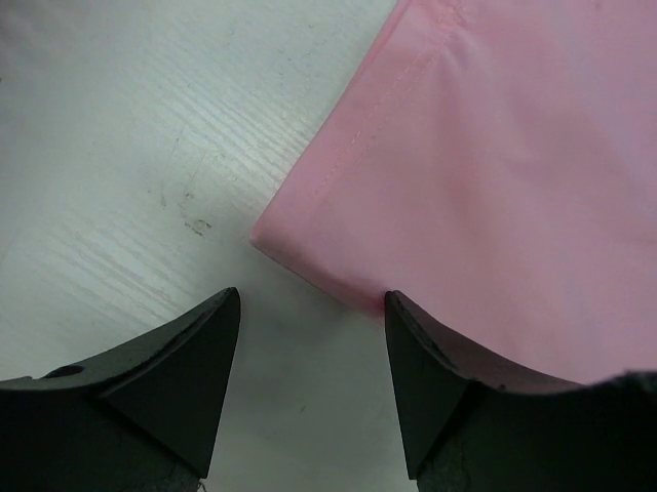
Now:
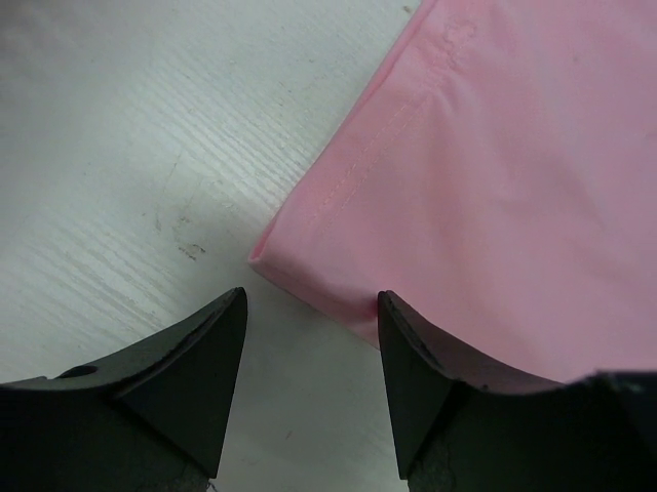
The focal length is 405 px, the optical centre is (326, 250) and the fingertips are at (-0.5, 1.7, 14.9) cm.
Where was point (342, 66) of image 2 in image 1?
[343, 29]
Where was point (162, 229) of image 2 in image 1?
[168, 205]
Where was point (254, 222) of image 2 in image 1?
[258, 195]
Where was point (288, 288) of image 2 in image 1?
[290, 266]
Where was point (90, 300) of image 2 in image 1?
[101, 278]
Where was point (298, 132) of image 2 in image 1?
[299, 101]
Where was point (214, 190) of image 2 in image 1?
[217, 164]
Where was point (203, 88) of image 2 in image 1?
[202, 61]
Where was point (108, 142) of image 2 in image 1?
[111, 121]
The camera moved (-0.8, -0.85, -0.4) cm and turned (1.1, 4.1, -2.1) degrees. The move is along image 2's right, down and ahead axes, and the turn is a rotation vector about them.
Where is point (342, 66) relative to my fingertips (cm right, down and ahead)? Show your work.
In image 1: (343, 29)
Lens distortion: small
With the camera's turn undone = (343, 29) rotated by (-1.1, -4.1, 2.1) degrees = (322, 39)
Disparity in y = 39 − 66 = -27 px
Pixels from centre = 39 − 250 = -211 px
Depth = (focal length × move down − pixels from centre × move ahead) / disparity = (405 × (-0.85) − (-211) × (-0.4)) / (-27) = (-344.25 − 84.4) / (-27) = -428.65 / (-27) = 15.9 cm
Right of the camera = (x − centre x) × depth / focal length = (342 − 326) × 15.9 / 405 = 0.6 cm
Down from the camera = (y − centre y) × depth / focal length = (66 − 250) × 15.9 / 405 = -7.2 cm
From the fingertips = (right, down, depth) − fingertips = (0.6, -7.2, 15.9) − (-0.5, 1.7, 14.9) = (1.1, -8.9, 1.0) cm
If I closed now, would that point be between the fingertips? no
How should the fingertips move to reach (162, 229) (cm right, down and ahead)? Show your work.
In image 1: (168, 205)
Lens distortion: small
With the camera's turn undone = (168, 205) rotated by (-1.1, -4.1, 2.1) degrees = (136, 205)
Disparity in x = 136 − 162 = -26 px
Pixels from centre = 136 − 326 = -190 px
Depth = (focal length × move right − pixels from centre × move ahead) / disparity = (405 × (-0.8) − (-190) × (-0.4)) / (-26) = (-324 − 76) / (-26) = -400 / (-26) = 15.4 cm
Right of the camera = (x − centre x) × depth / focal length = (162 − 326) × 15.4 / 405 = -6.2 cm
Down from the camera = (y − centre y) × depth / focal length = (229 − 250) × 15.4 / 405 = -0.8 cm
From the fingertips = (right, down, depth) − fingertips = (-6.2, -0.8, 15.4) − (-0.5, 1.7, 14.9) = (-5.7, -2.5, 0.5) cm
If I closed now, would that point be between the fingertips? no
